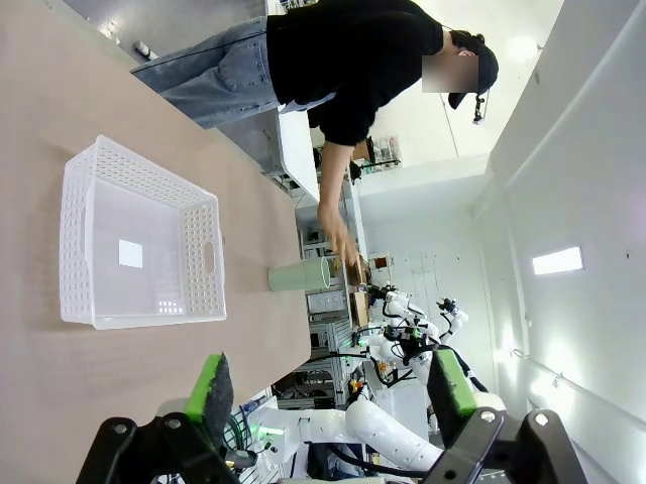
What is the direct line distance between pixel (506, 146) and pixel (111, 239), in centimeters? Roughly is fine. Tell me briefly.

Straight-line distance, pixel (506, 146) to pixel (111, 239): 393 centimeters.

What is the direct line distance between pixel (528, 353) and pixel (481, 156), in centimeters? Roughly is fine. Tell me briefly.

Straight-line distance, pixel (528, 353) to pixel (481, 156): 244 centimeters.

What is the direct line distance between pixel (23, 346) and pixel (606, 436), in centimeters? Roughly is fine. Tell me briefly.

Straight-line distance, pixel (23, 346) to pixel (606, 436): 317 centimeters.

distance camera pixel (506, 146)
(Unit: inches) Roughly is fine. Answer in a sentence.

The depth of pixel (506, 146) is 137 inches.

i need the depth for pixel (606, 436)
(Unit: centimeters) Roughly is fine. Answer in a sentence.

Relative to the camera, pixel (606, 436) sits at a depth of 185 centimeters.

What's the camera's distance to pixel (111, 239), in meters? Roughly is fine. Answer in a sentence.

In camera coordinates, pixel (111, 239) has a depth of 0.44 meters.

